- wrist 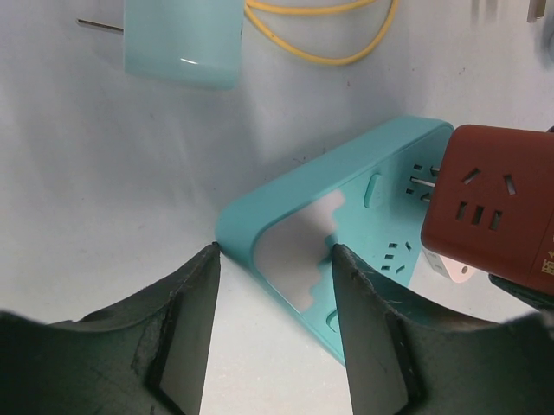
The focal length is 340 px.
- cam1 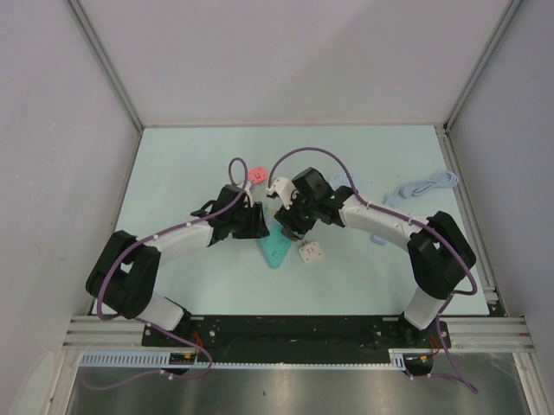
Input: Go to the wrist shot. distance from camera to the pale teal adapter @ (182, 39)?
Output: 12.2 cm.
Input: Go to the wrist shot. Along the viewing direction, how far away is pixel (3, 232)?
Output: 13.7 cm.
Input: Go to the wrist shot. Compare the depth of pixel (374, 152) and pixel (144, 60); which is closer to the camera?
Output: Pixel (144, 60).
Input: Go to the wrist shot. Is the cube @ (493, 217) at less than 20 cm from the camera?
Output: Yep.
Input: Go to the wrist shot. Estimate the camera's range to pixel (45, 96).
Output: 13.1 cm.
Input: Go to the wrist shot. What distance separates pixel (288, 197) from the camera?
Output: 14.0 cm.
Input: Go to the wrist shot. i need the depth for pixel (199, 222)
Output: 16.8 cm.
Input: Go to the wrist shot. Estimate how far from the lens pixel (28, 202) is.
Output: 13.8 cm.
